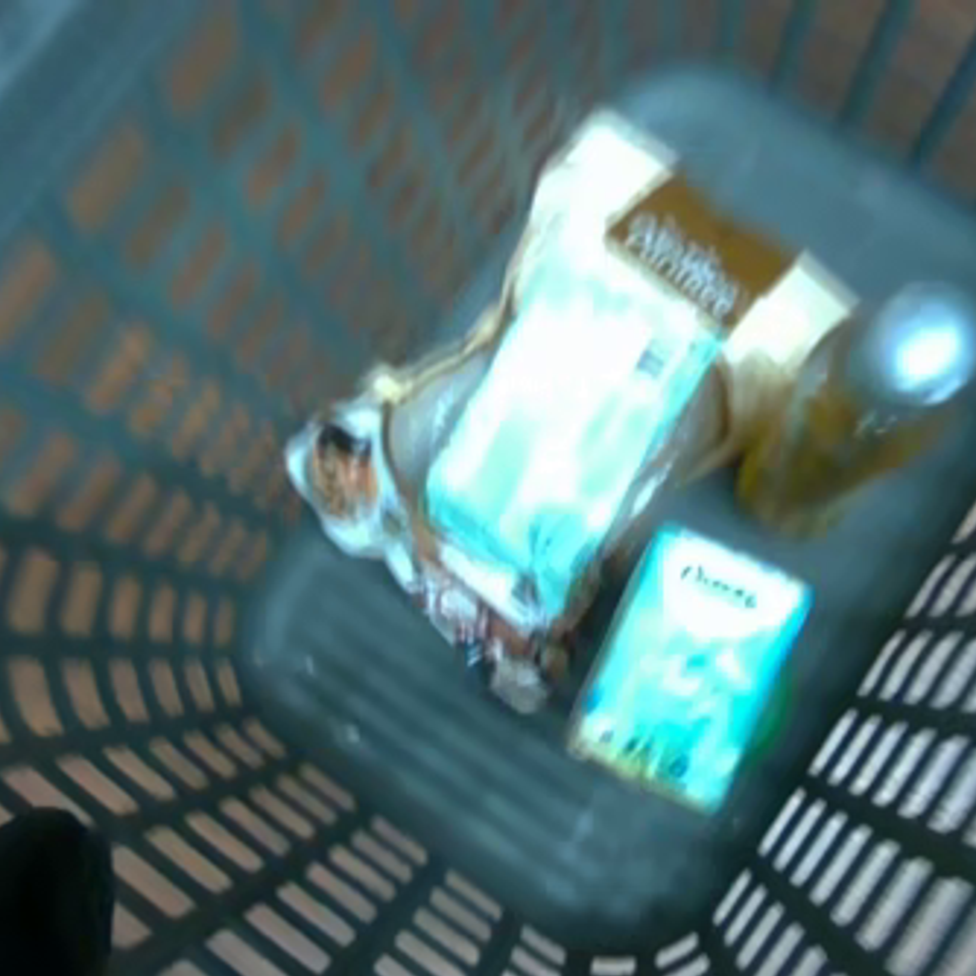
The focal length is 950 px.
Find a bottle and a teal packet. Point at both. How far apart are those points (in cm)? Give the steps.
Bottle: at (881, 384), depth ≈ 25.4 cm
Teal packet: at (711, 615), depth ≈ 28.9 cm
Difference in the image plane ≈ 7.6 cm
Depth difference = 28.9 - 25.4 = 3.5 cm
Total distance = sqrt(difference in the image plane^2 + depth difference^2) = sqrt(7.6^2 + 3.5^2) = 8.4 cm
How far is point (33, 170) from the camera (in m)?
0.21
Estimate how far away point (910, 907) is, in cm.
24.0
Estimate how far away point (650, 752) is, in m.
0.29
